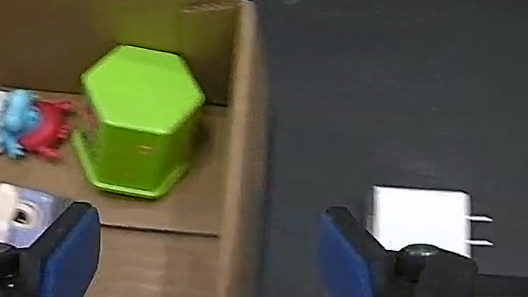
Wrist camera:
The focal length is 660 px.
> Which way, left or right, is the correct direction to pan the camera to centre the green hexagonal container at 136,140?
left
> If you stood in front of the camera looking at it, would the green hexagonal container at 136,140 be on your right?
yes
